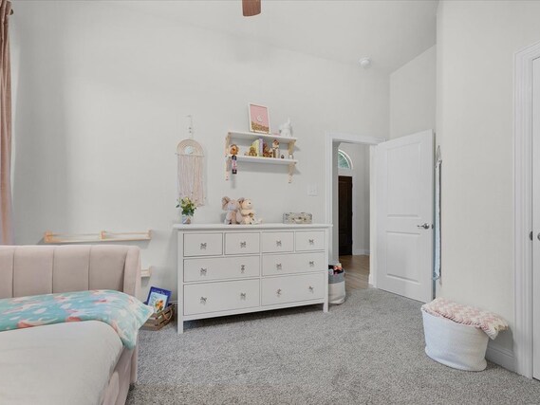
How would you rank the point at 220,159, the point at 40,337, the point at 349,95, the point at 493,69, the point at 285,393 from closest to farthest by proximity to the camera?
the point at 40,337, the point at 285,393, the point at 493,69, the point at 220,159, the point at 349,95

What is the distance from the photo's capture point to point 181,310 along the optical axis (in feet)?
7.91

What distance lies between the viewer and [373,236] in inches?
152

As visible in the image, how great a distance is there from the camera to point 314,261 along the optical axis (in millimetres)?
2868

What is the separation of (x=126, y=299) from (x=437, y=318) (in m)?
1.86

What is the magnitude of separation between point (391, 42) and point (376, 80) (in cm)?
63

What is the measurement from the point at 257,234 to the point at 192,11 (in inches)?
85.9

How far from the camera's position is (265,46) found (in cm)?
328

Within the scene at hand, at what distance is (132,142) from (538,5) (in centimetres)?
314

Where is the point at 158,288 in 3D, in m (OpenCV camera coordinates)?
(-1.01, 0.78, 2.73)

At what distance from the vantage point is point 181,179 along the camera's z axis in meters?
2.93

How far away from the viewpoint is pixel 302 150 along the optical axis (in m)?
3.40

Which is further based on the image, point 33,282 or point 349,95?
point 349,95

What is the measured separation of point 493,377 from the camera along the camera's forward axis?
5.62 feet

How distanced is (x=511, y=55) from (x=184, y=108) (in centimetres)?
264

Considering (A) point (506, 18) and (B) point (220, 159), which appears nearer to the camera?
(A) point (506, 18)

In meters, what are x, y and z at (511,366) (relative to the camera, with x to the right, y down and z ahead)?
(1.51, 1.03, 1.79)

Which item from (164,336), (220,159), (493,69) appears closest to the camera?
(493,69)

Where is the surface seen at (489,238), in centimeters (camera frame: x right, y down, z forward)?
(148, 24, 194)

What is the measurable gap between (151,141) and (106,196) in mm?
643

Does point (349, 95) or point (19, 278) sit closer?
point (19, 278)

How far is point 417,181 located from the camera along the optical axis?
320cm

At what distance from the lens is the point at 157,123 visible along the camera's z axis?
113 inches
